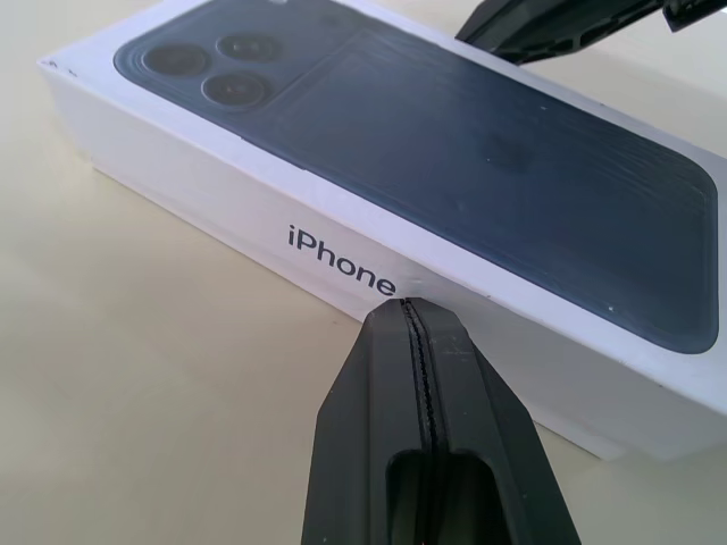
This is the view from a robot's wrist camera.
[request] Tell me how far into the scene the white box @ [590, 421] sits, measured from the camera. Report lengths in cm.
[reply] I'd estimate 10.3 cm.
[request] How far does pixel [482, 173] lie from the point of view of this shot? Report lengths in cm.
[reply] It's about 10.8 cm away.
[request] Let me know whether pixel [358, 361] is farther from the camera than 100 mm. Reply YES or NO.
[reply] NO
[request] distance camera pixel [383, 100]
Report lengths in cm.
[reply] Roughly 12.0 cm.
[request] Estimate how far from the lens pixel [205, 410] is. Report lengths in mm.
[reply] Approximately 110 mm.
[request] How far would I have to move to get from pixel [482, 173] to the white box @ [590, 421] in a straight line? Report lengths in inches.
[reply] About 2.5 in apart.
